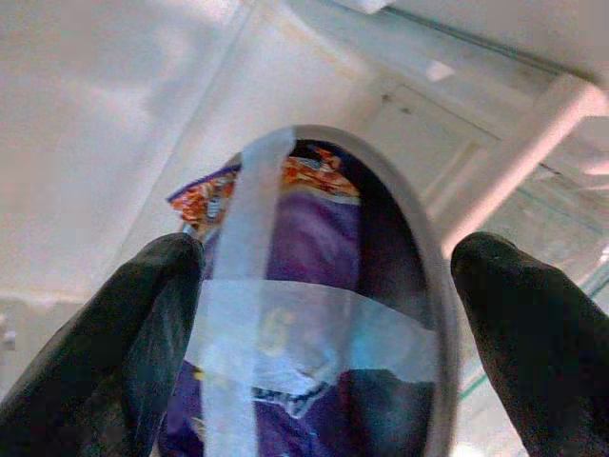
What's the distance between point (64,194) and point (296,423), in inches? 10.7 in
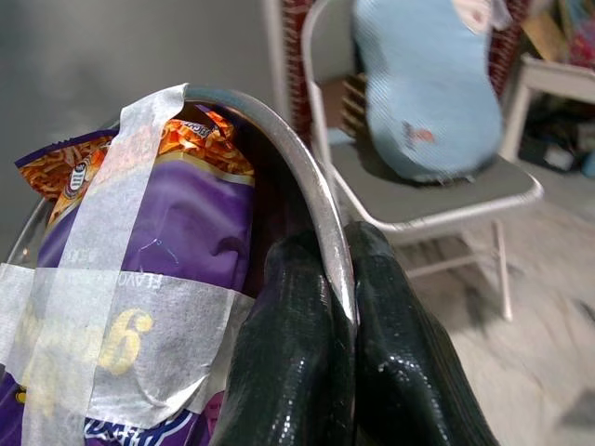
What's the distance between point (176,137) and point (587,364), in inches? 43.4 in
